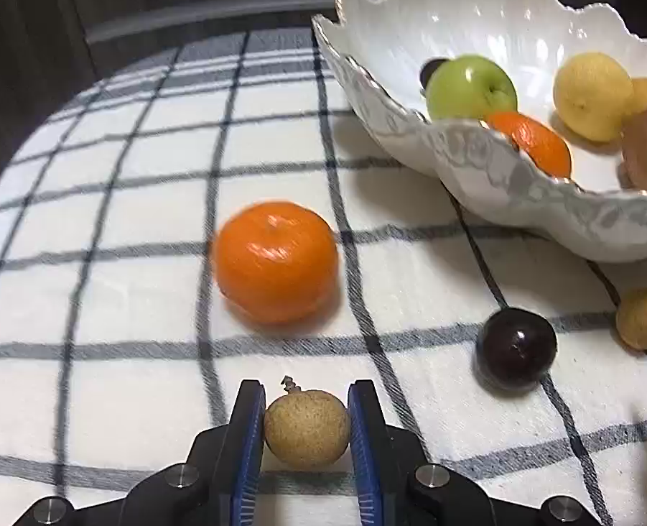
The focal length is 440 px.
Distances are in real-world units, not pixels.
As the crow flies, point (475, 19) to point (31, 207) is 34.0 centimeters.
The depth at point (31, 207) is 22.4 centimeters.
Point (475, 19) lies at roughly 29.1 centimeters from the camera.
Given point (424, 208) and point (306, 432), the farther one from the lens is point (424, 208).
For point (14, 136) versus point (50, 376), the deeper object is point (14, 136).
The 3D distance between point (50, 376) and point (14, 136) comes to 94.0 centimeters.
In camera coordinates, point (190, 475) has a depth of 7.4 centimeters.
